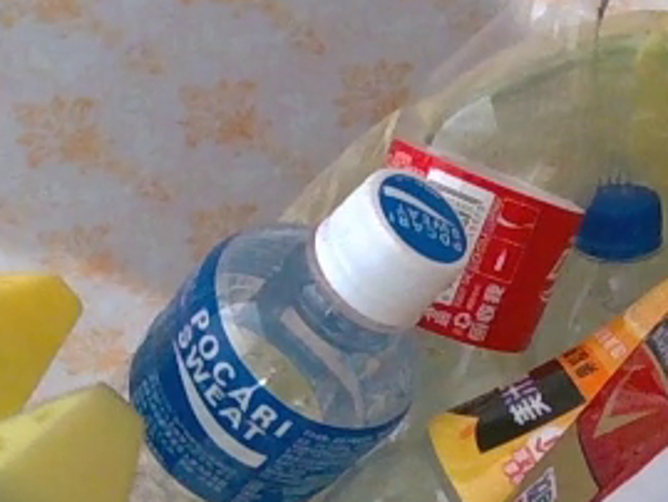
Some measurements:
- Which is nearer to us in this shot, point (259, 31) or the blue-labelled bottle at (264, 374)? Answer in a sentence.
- Measured from the camera, the closer of point (259, 31) and the blue-labelled bottle at (264, 374) is the blue-labelled bottle at (264, 374).
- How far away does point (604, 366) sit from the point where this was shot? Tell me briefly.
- The distance from the camera to point (604, 366) is 22.0cm.
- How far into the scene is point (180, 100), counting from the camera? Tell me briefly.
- Point (180, 100) appears at a camera distance of 59.2cm.
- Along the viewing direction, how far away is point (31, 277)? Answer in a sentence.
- Seen from the camera, point (31, 277) lies at a depth of 29.2cm.
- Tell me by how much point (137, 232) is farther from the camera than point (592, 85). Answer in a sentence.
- Taking point (592, 85) as the reference, point (137, 232) is farther away by 35.8cm.
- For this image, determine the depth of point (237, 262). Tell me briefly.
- The depth of point (237, 262) is 23.4cm.
